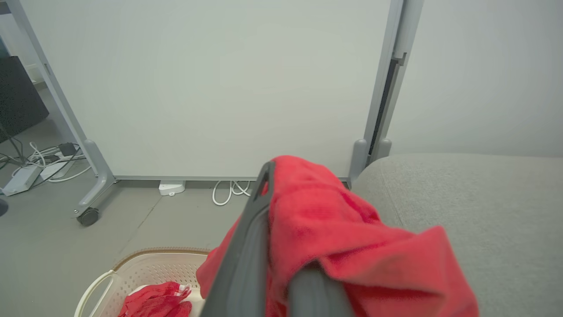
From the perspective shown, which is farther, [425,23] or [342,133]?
[342,133]

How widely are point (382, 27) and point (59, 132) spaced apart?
6.340ft

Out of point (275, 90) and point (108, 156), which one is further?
point (108, 156)

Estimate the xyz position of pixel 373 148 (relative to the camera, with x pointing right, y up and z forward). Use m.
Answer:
(0.314, 0.031, 0.720)

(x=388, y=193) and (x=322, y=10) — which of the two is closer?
(x=388, y=193)

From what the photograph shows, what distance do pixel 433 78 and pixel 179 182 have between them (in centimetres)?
92.7

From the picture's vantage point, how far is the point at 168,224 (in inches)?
28.70

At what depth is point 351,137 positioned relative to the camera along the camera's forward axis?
2.276 feet

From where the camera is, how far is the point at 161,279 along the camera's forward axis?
510mm

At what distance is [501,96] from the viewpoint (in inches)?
23.01

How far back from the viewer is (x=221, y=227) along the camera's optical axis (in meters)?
0.718

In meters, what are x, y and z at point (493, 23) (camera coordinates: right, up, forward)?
(0.522, 0.327, 0.486)

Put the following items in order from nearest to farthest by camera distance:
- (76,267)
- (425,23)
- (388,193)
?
(388,193) < (425,23) < (76,267)

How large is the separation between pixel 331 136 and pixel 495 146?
55.0cm

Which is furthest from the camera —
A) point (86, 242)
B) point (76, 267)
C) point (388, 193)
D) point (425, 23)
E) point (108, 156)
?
point (108, 156)

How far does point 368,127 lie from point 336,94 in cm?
15.4

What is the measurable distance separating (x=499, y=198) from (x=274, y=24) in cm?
56.0

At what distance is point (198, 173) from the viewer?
2.644 feet

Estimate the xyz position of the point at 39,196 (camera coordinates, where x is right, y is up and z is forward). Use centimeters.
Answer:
(-101.6, -16.5, 85.6)

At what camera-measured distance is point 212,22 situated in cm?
53.0

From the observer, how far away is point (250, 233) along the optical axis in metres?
0.069

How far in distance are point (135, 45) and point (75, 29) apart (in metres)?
0.169

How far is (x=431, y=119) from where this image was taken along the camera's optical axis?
641 millimetres
